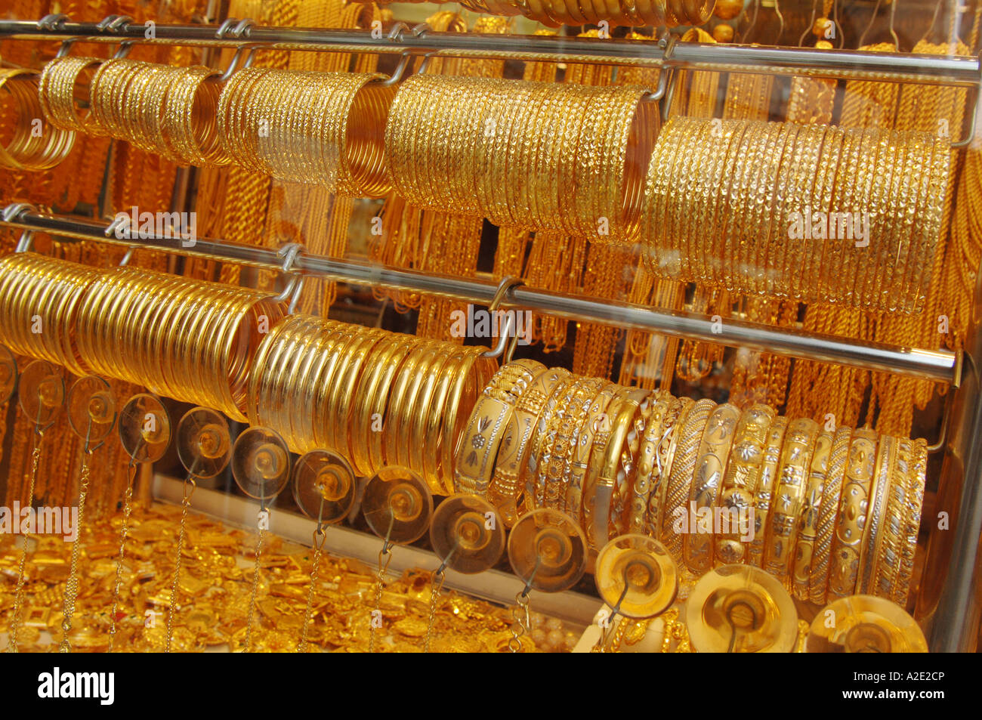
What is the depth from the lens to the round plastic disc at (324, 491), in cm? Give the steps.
Edge pixels: (324, 449), (324, 524)
Physical size parallel to the image plane ≈ 3.1 cm
Apparent size = 524 - 449 = 75 px
Focal length ≈ 1440 px
Distance from the camera = focal length × physical size / apparent size = 1440 × 3.1 / 75 = 59.5 cm
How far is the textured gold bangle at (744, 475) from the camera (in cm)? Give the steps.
Edge pixels: (754, 404), (726, 564)
Physical size parallel to the image plane ≈ 6.0 cm
Apparent size = √((754 - 726)² + (564 - 404)²) = 162 px
Distance from the camera = focal length × physical size / apparent size = 1440 × 6.0 / 162 = 53.3 cm
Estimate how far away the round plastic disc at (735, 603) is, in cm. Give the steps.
Edge pixels: (685, 608), (796, 608)
Physical size parallel to the image plane ≈ 3.9 cm
Apparent size = 796 - 685 = 111 px
Distance from the camera = focal length × physical size / apparent size = 1440 × 3.9 / 111 = 50.6 cm
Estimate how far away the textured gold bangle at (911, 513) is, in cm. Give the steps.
Edge pixels: (922, 439), (900, 606)
Physical size parallel to the image plane ≈ 6.1 cm
Apparent size = √((922 - 900)² + (606 - 439)²) = 168 px
Distance from the camera = focal length × physical size / apparent size = 1440 × 6.1 / 168 = 52.3 cm
